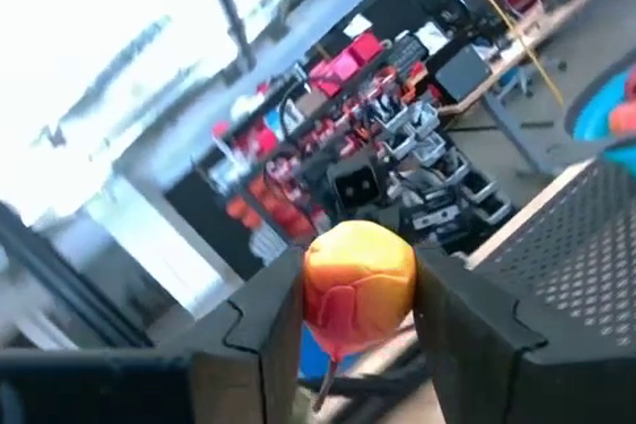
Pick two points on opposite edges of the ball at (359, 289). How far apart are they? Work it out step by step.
Actual size ≈ 3.1 cm
Endpoints: (359, 220), (359, 350)
Size in the image = 350 − 220 = 130 px
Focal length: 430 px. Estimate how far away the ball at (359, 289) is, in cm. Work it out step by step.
Depth = focal length × actual size ÷ size in the image = 430 × 3.1 ÷ 130 = 10.3 cm
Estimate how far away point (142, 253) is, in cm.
420.4
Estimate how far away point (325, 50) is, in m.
4.485
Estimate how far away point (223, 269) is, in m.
4.293
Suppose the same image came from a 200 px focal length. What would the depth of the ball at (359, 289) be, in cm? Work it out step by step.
Depth = focal length × actual size ÷ size in the image = 200 × 3.1 ÷ 130 = 4.8 cm
